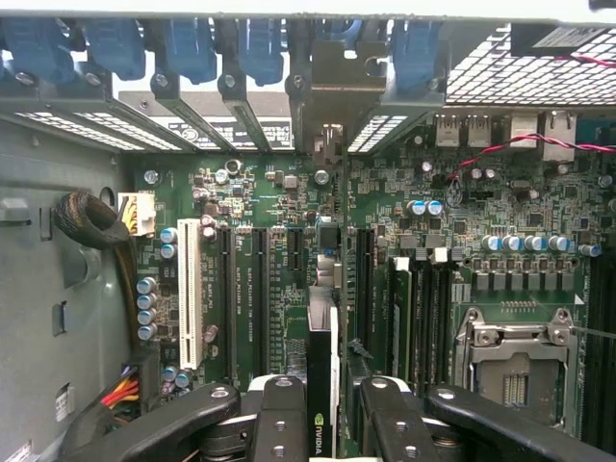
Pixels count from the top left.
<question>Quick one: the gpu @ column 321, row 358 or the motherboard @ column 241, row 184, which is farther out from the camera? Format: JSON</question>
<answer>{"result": "motherboard"}</answer>
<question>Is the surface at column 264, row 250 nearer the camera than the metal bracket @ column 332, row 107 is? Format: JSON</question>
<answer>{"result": false}</answer>
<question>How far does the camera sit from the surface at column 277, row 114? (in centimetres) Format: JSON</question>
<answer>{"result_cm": 22.3}</answer>
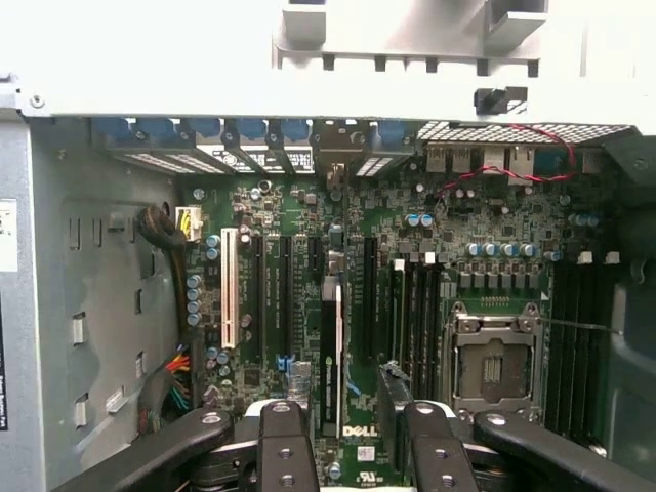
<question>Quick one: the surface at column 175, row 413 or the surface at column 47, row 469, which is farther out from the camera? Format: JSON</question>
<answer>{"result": "surface at column 175, row 413"}</answer>
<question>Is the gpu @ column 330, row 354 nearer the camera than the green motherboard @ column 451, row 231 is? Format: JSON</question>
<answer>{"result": true}</answer>
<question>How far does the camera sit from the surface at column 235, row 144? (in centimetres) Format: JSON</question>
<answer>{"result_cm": 18.6}</answer>
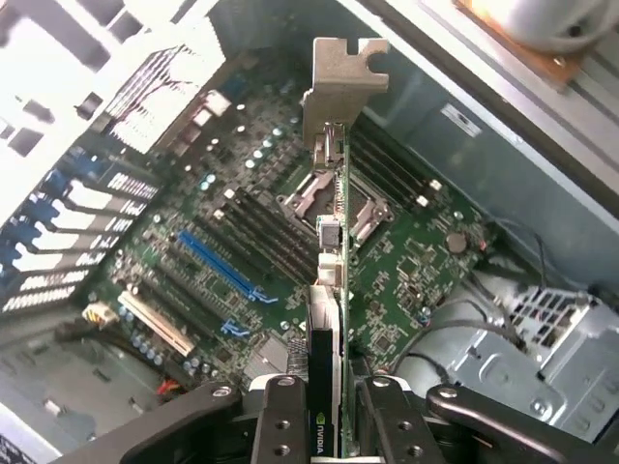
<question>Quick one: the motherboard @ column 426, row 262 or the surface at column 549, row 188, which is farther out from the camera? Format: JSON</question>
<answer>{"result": "motherboard @ column 426, row 262"}</answer>
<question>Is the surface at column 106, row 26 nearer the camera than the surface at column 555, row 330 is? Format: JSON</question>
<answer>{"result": false}</answer>
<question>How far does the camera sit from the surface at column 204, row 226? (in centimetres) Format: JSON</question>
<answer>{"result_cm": 37.1}</answer>
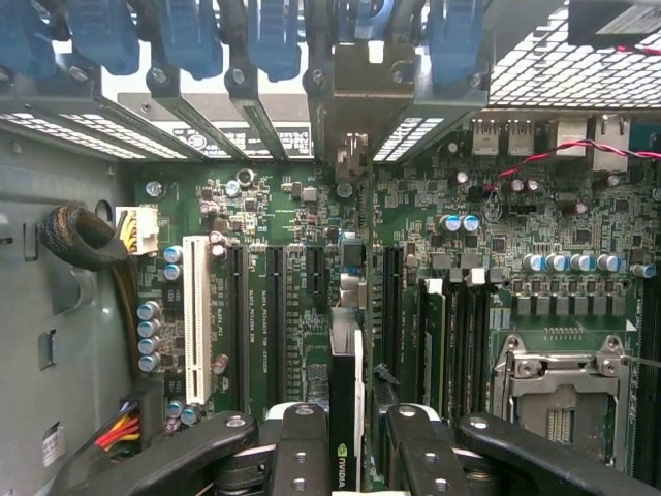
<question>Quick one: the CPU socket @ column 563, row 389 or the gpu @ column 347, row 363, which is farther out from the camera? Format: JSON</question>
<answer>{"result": "CPU socket"}</answer>
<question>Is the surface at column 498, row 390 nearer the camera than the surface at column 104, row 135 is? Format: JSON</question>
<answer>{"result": false}</answer>
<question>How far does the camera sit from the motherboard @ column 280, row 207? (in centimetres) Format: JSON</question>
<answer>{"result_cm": 21.5}</answer>
